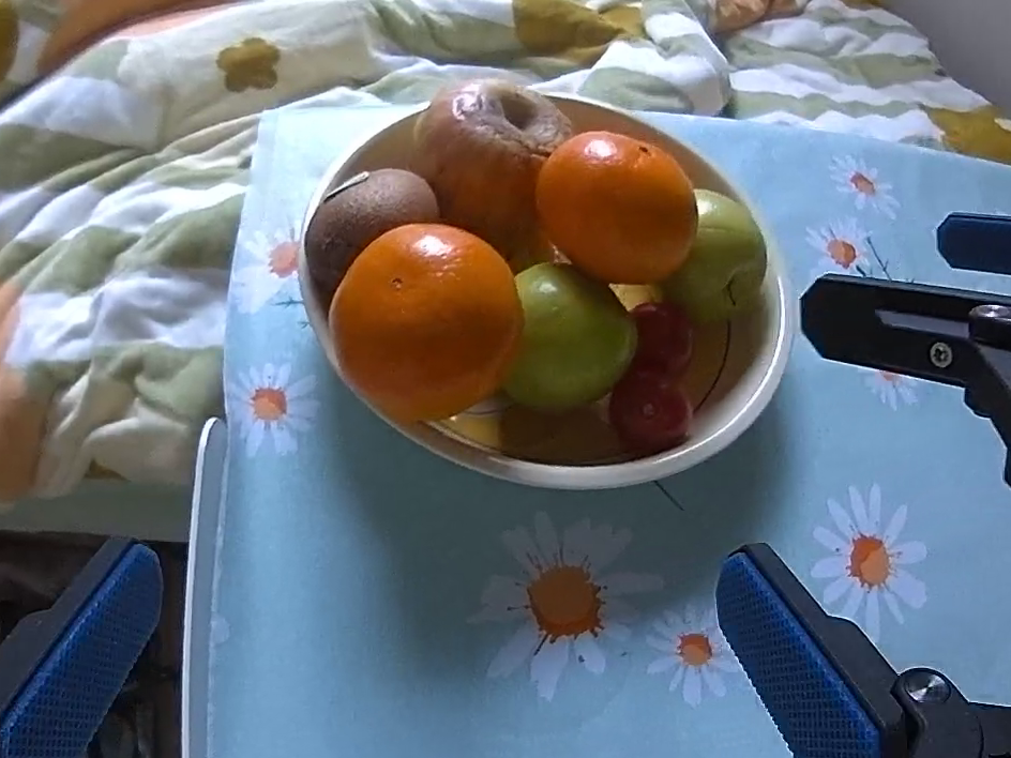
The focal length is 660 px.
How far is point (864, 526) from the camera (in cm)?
22.8
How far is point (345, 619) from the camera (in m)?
0.207
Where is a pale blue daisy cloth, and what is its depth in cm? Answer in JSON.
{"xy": [491, 741], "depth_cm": 18.7}
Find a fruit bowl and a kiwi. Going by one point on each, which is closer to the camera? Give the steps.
Fruit bowl: at (735, 374), depth ≈ 24.6 cm
Kiwi: at (378, 200), depth ≈ 22.3 cm
Comparison: 22.3 < 24.6
Answer: kiwi
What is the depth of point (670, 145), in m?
0.292
